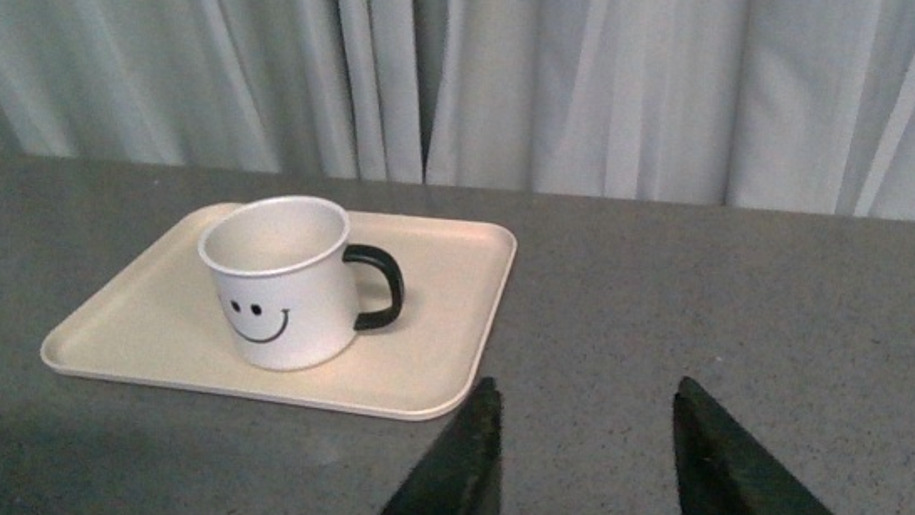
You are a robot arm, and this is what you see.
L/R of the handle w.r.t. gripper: left
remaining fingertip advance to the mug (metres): 0.325
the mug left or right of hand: left
